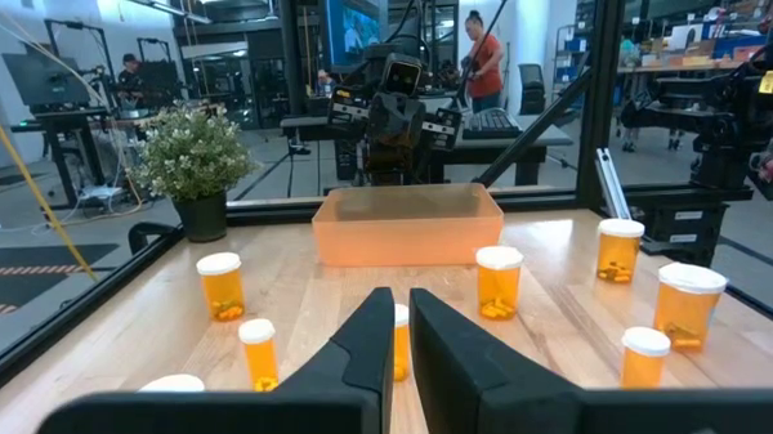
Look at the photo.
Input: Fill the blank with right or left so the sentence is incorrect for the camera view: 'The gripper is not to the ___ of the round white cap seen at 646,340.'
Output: left
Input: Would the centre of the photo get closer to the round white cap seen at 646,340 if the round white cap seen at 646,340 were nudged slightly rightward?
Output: no
